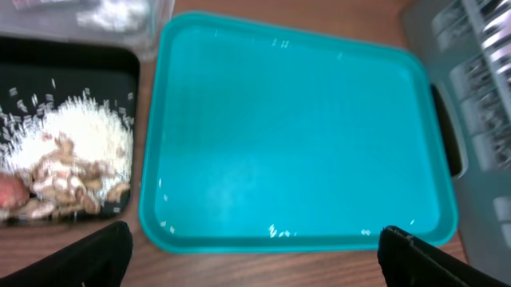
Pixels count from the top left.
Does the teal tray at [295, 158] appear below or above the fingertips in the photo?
above
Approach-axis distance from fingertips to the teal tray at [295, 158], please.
22 centimetres
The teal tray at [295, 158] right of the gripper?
yes
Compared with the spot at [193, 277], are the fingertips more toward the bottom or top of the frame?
top
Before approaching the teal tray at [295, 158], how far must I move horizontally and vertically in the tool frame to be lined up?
right by 5 centimetres and down by 9 centimetres
